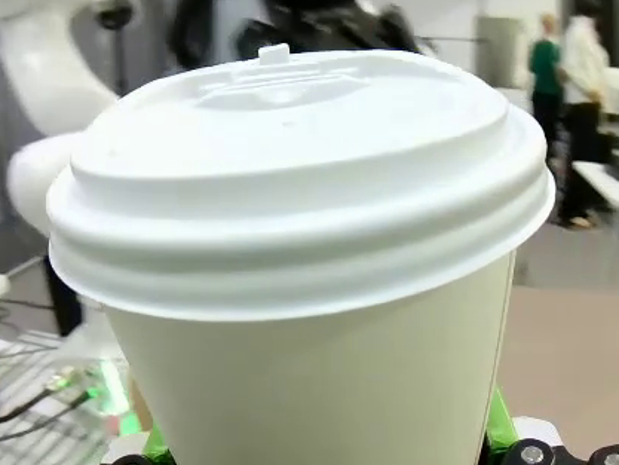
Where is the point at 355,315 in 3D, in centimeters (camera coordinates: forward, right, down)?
(6.8, 0.6, 1.1)

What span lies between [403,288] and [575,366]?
2.016ft

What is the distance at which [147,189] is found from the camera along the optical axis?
0.220 feet

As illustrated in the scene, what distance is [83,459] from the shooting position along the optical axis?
2.088ft

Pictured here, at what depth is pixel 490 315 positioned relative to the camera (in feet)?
0.270

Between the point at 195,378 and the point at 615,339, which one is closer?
the point at 195,378

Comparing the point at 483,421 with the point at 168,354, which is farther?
the point at 483,421

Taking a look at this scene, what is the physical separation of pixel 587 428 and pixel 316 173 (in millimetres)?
527

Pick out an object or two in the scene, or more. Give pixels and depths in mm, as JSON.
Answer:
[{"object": "cup", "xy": [305, 247], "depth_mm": 62}]

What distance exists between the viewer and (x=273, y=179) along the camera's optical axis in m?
0.063

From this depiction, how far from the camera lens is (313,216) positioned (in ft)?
0.206

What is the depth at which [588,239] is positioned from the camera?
3486mm

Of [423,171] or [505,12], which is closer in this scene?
[423,171]

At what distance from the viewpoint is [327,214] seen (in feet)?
0.206

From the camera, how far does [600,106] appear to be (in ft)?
12.449

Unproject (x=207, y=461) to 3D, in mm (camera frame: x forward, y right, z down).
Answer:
(90, -18, 41)

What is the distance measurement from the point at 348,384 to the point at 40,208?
604 mm

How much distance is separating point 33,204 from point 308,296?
612mm
